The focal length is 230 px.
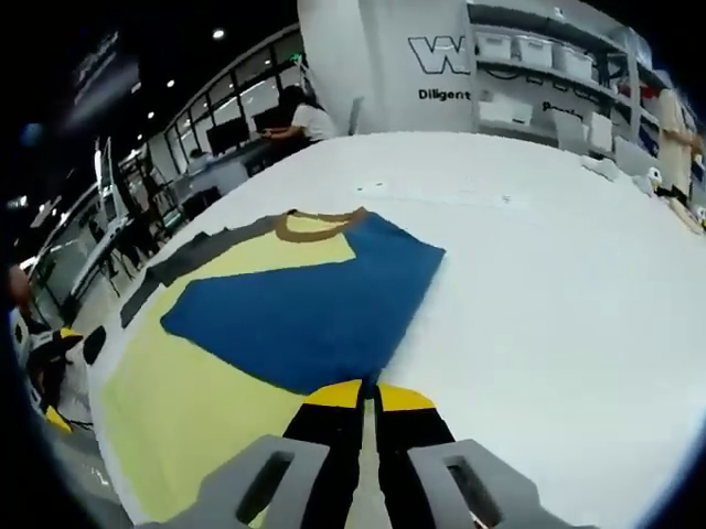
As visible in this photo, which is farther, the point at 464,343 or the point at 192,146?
the point at 192,146

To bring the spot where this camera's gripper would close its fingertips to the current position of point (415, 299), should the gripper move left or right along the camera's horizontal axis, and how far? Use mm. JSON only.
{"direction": "right", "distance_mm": 26}

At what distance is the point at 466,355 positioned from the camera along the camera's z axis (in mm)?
140

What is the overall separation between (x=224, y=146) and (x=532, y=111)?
10.741ft

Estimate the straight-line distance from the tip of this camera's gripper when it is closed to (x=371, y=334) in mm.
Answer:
32

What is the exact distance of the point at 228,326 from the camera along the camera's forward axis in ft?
0.624

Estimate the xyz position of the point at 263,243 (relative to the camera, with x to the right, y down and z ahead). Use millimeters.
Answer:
(-141, -45, 295)

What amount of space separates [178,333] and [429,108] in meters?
2.586

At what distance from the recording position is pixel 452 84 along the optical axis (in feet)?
5.199

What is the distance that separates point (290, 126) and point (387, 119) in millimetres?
1073

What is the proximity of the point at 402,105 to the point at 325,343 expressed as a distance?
8.497ft

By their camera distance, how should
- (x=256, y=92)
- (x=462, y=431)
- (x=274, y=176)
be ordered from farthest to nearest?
(x=256, y=92)
(x=274, y=176)
(x=462, y=431)

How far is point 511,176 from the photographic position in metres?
0.343

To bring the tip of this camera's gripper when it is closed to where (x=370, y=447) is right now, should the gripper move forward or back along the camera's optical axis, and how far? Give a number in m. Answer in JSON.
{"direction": "back", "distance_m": 0.021}

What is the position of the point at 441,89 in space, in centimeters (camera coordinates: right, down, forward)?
(75.2, -185.1, 167.3)

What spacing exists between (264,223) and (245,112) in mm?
4220

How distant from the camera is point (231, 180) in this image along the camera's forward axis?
1.794 m

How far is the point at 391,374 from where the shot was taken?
0.464ft

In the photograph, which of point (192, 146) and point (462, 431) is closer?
point (462, 431)

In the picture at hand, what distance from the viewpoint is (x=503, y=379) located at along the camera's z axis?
12.0 cm

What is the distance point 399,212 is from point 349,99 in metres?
2.242

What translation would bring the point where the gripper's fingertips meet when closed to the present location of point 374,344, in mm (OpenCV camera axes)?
(-6, -10, 21)

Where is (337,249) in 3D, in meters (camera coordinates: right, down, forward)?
(-0.031, -0.028, 0.247)

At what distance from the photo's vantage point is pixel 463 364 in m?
0.136

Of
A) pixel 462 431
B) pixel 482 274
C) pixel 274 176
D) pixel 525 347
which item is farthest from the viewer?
pixel 274 176

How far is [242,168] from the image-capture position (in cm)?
166.9

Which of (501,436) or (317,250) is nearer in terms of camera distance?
(501,436)
